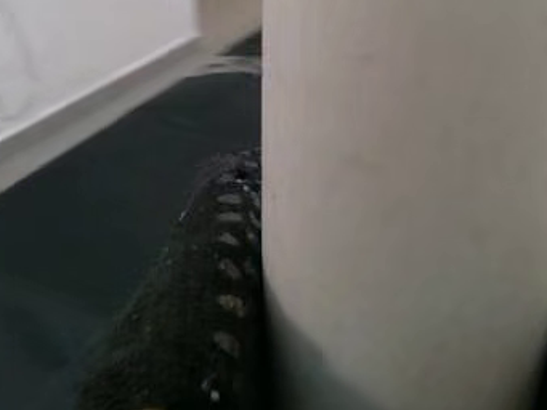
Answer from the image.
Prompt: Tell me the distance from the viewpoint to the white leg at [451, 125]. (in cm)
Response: 5.3

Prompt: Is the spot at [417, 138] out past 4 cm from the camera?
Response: yes

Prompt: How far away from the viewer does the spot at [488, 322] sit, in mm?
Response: 61

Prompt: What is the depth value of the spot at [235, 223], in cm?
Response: 7.3

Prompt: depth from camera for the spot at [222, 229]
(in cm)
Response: 7.2

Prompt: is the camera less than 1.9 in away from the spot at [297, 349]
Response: no

